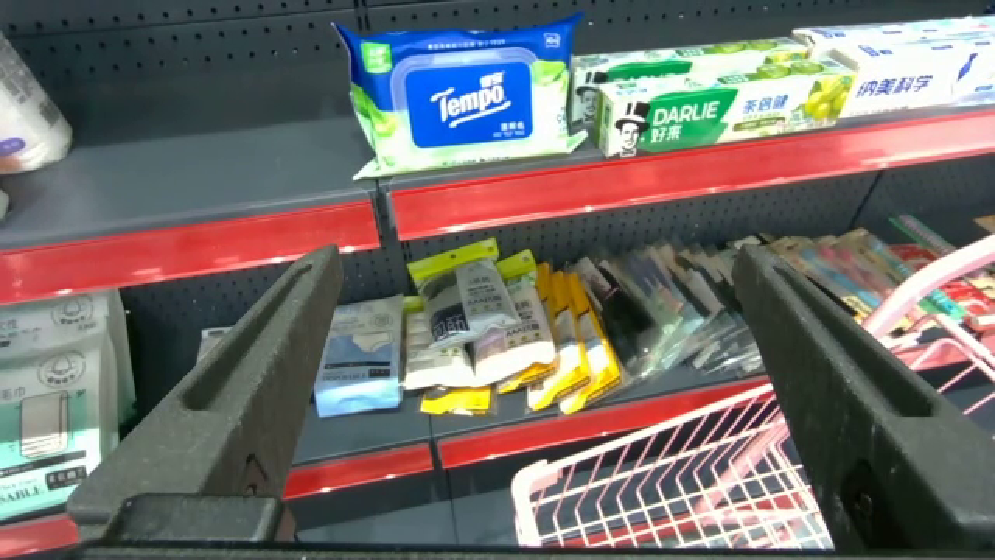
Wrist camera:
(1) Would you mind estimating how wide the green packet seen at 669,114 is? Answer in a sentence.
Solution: The green packet seen at 669,114 has a width of 5.6 cm.
